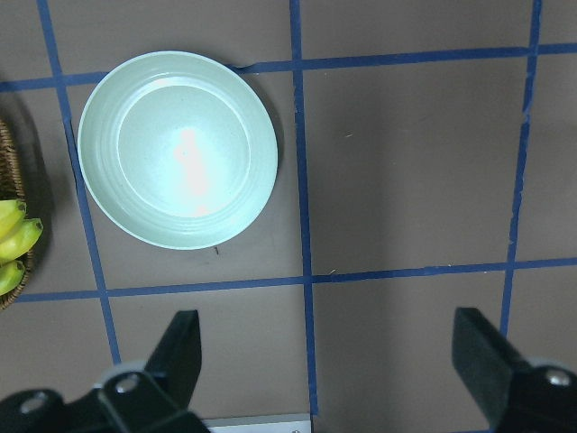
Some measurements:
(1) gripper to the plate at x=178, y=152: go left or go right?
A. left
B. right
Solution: A
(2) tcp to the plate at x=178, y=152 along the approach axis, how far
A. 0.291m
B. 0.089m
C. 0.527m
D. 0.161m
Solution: A
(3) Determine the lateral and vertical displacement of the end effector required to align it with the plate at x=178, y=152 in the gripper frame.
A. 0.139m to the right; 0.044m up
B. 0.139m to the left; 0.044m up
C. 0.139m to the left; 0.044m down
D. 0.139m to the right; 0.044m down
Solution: B
